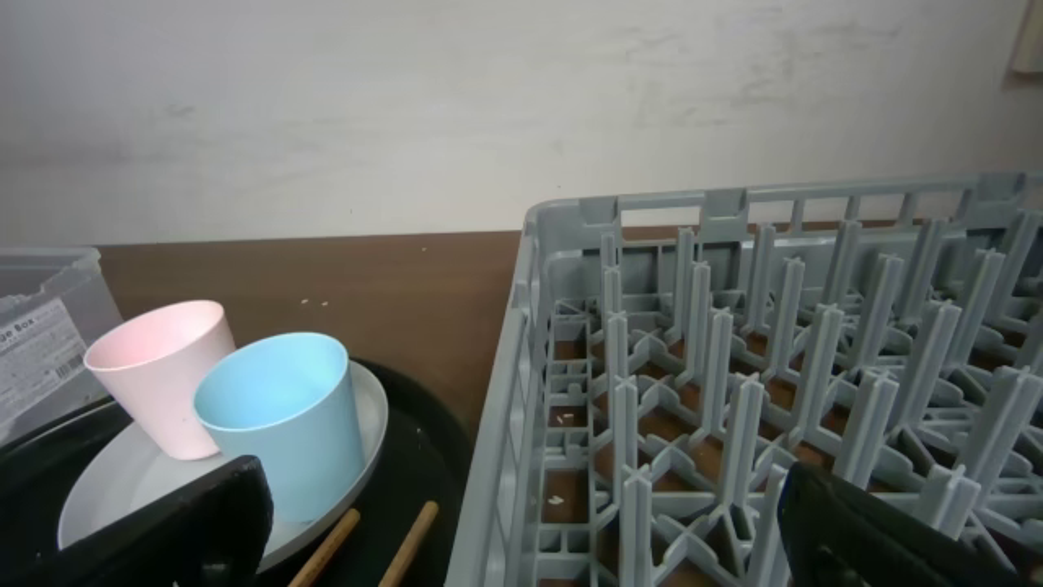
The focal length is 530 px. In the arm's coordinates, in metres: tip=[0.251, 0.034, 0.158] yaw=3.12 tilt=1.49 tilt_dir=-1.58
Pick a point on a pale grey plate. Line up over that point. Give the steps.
Pale grey plate: pixel (132, 473)
Where the gripper would land: below the picture
Gap right in the picture ≈ -0.269 m
Gap up in the picture ≈ 0.170 m
Picture right, in the arm's axes = (cos(yaw), sin(yaw)) = (cos(3.12), sin(3.12)) = (-1.000, 0.022)
Picture up, in the arm's axes = (-sin(yaw), cos(yaw)) = (-0.022, -1.000)
Move = gap right × picture right + gap up × picture up = -0.269 × (-1.000, 0.022) + 0.170 × (-0.022, -1.000) = (0.265, -0.176) m
Target = tip + move = (0.251, 0.034) + (0.265, -0.176) = (0.516, -0.142) m
Length of the move = √(0.265² + (-0.176)²) = 0.318 m
Lined up before the move (within 0.02 m)? 0.318 ≥ 0.02, so no
